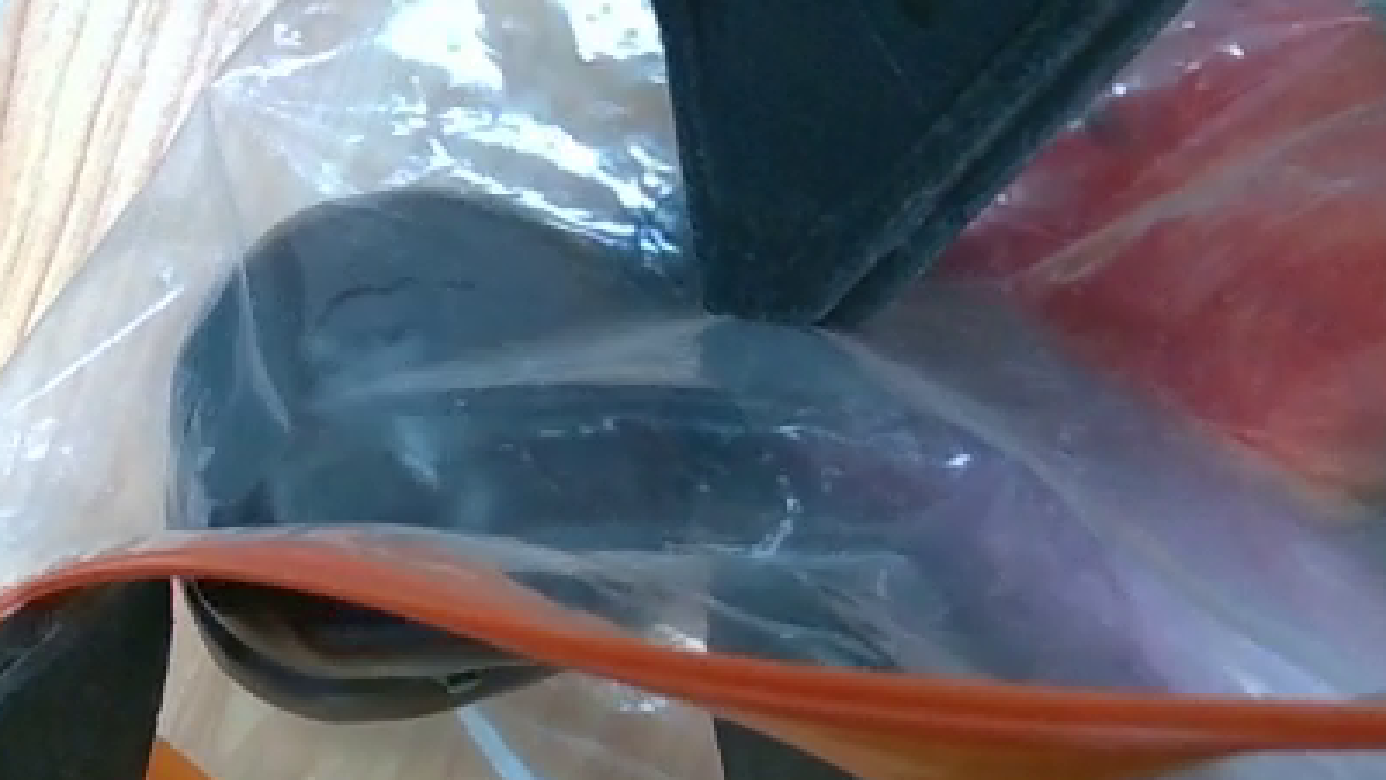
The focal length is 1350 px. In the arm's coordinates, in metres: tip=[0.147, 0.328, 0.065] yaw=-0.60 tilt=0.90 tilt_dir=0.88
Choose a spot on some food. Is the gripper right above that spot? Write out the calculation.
Food: pixel (1221, 240)
Going straight down, the gripper lands at: (434, 584)
Gap right in the image ~ 0.104 m
Gap up in the image ~ 0.043 m
Image right, in the arm's axes = (cos(yaw), sin(yaw)) = (cos(-0.60), sin(-0.60)) = (0.825, -0.565)
Image up, in the arm's axes = (-sin(yaw), cos(yaw)) = (0.565, 0.825)
Move = gap right * image right + gap up * image up = 0.104 * (0.825, -0.565) + 0.043 * (0.565, 0.825) = (0.110, -0.023) m
New position = tip + move = (0.147, 0.328) + (0.110, -0.023) = (0.257, 0.305) m
Length of the move = sqrt(0.110**2 + (-0.023)**2) = 0.112 m
Lined up (within 0.02 m)? 0.112 >= 0.02, so no
